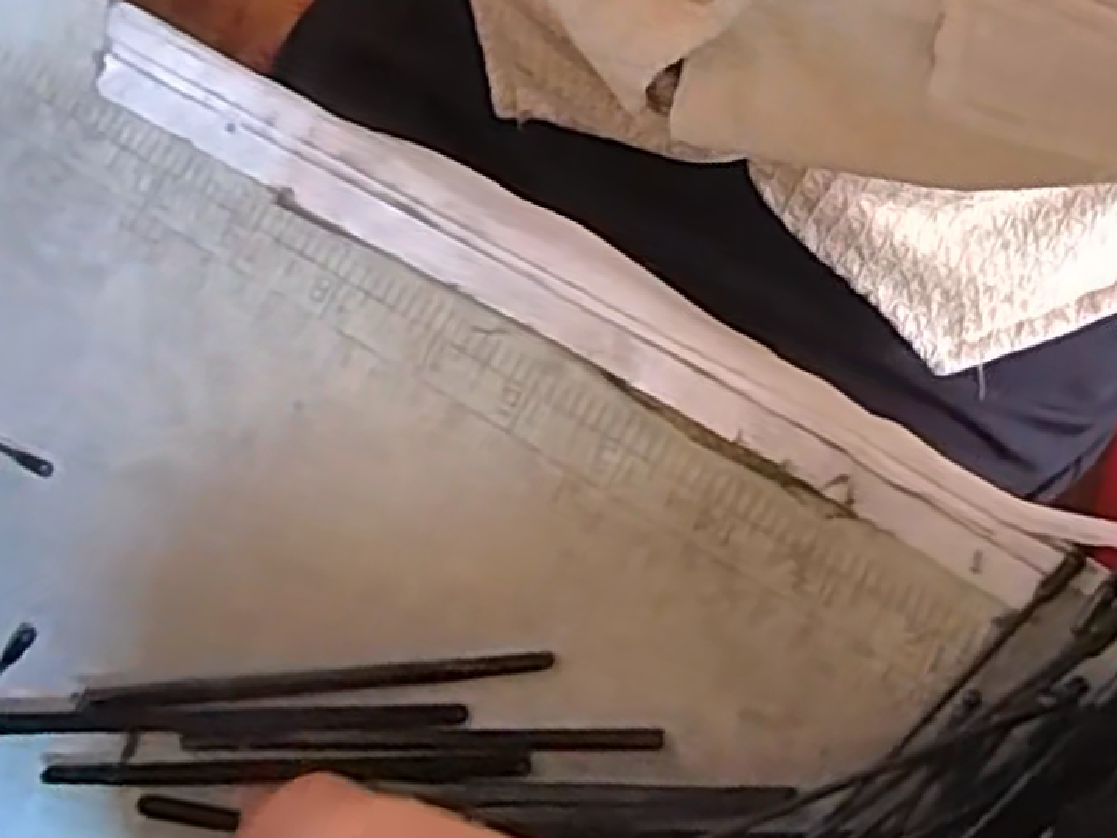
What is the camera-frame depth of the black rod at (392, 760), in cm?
24.0
